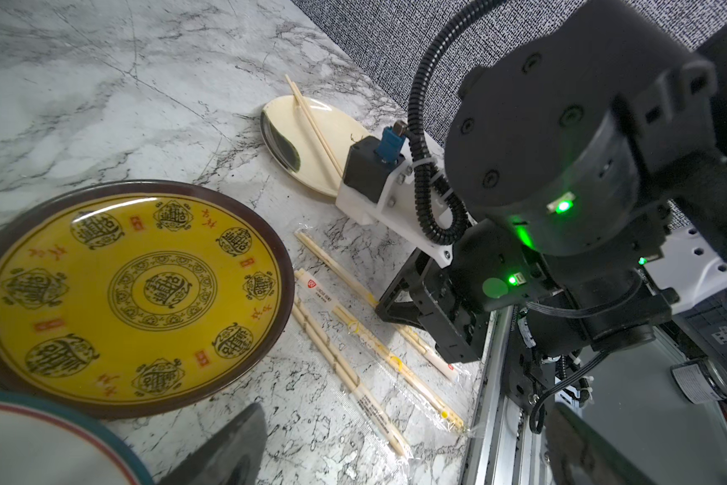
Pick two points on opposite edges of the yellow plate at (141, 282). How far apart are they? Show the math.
Actual size ≈ 14.0 cm
Edge pixels: (141, 181), (141, 415)
Apparent size = 415 − 181 = 234 px
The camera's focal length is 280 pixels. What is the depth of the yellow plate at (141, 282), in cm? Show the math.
Depth = focal length × actual size / apparent size = 280 × 14.0 / 234 = 16.8 cm
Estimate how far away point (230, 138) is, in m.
0.268
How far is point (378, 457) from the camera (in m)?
0.199
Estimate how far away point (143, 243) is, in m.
0.185
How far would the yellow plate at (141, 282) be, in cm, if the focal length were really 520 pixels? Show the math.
Depth = focal length × actual size / apparent size = 520 × 14.0 / 234 = 31.1 cm
